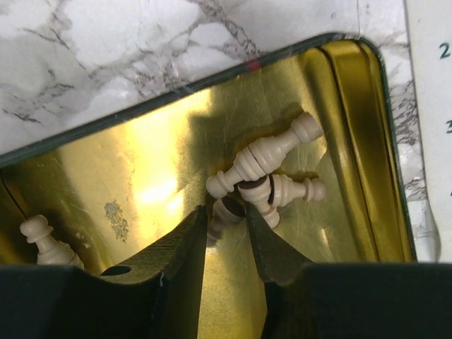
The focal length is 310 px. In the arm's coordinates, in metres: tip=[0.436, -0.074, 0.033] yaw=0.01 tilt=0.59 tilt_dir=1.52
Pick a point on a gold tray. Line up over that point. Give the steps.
Gold tray: pixel (114, 186)
Spot straight below the gripper: (225, 211)
Gap right in the image ≈ -0.056 m
Gap up in the image ≈ 0.010 m
Image right, in the arm's axes = (cos(yaw), sin(yaw)) = (cos(0.01), sin(0.01)) = (1.000, 0.010)
Image up, in the arm's axes = (-sin(yaw), cos(yaw)) = (-0.010, 1.000)
Move = gap right × image right + gap up × image up = -0.056 × (1.000, 0.010) + 0.010 × (-0.010, 1.000) = (-0.056, 0.009) m
New position = tip + move = (0.436, -0.074) + (-0.056, 0.009) = (0.380, -0.065) m
Distance to move = √((-0.056)² + 0.009²) = 0.057 m
Lined up already (within 0.02 m)? 0.057 ≥ 0.02, so no
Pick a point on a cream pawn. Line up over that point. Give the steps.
Cream pawn: pixel (256, 190)
Spot straight below the gripper: (225, 211)
Gap right in the image ≈ 0.014 m
Gap up in the image ≈ 0.013 m
Image right, in the arm's axes = (cos(yaw), sin(yaw)) = (cos(0.01), sin(0.01)) = (1.000, 0.010)
Image up, in the arm's axes = (-sin(yaw), cos(yaw)) = (-0.010, 1.000)
Move = gap right × image right + gap up × image up = 0.014 × (1.000, 0.010) + 0.013 × (-0.010, 1.000) = (0.014, 0.013) m
New position = tip + move = (0.436, -0.074) + (0.014, 0.013) = (0.450, -0.061) m
Distance to move = √(0.014² + 0.013²) = 0.019 m
Lined up already (within 0.02 m)? 0.019 < 0.02, so yes
